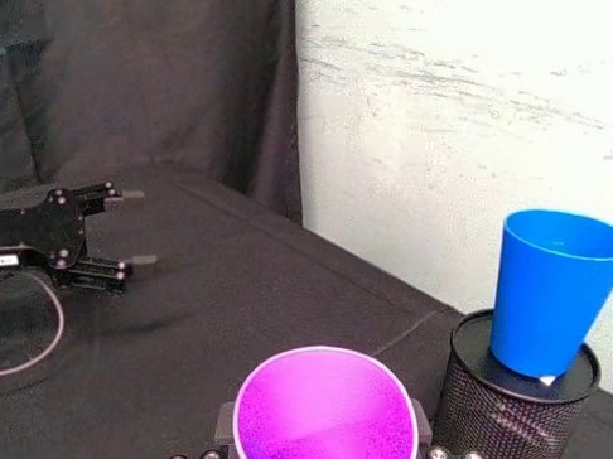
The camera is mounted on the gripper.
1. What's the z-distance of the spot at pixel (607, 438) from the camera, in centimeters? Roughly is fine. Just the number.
36
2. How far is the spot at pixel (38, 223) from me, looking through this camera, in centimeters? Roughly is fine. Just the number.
37
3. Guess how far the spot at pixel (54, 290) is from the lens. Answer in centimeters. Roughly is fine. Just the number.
51
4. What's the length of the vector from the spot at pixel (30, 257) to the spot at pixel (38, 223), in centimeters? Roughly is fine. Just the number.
3
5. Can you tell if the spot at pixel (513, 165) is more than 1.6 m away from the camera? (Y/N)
N.
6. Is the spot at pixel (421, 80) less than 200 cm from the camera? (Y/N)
Y.
